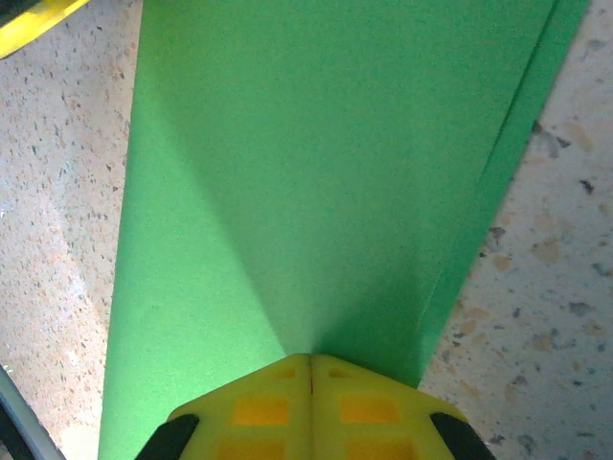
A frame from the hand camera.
nearer of the spot at pixel 460,101 and the spot at pixel 351,330: The spot at pixel 460,101
the spot at pixel 416,384 depth value: 7.6 centimeters
3D dist the spot at pixel 410,135 to the spot at pixel 416,384: 5.0 centimeters
the spot at pixel 374,419 camera range: 7.2 centimeters
the spot at pixel 410,135 distance from lens: 6.6 centimeters
